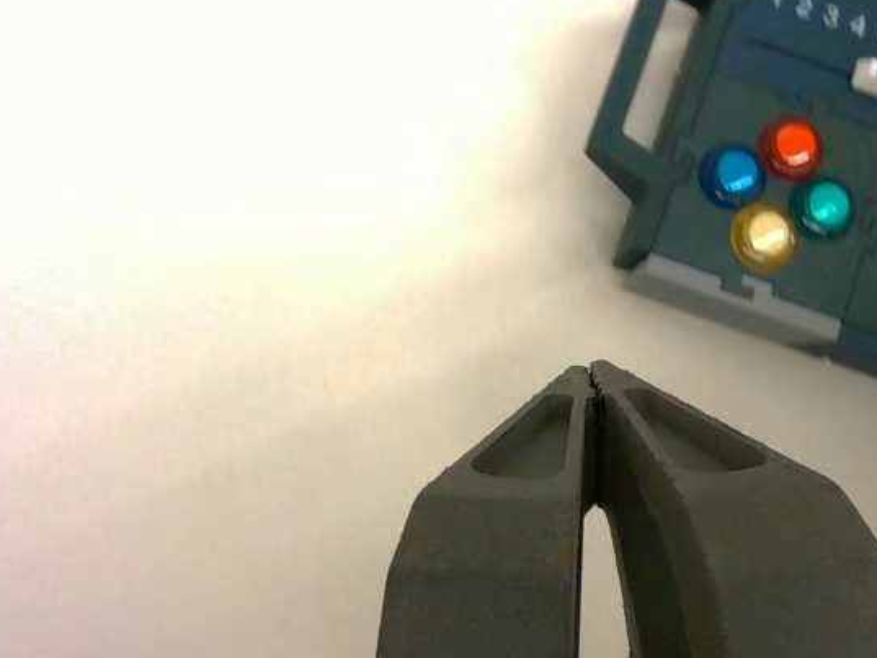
Operator: From what you can see, is the blue button at (x=730, y=168) too wide to fit between fingers opened to 2 cm?
Robot: Yes.
Operator: Does the width of the red button at (x=787, y=144) fall short of 6.3 cm?
Robot: Yes.
Operator: Centring the blue button at (x=730, y=168) horizontally in the frame: does it need to travel right or left?
Robot: Left.
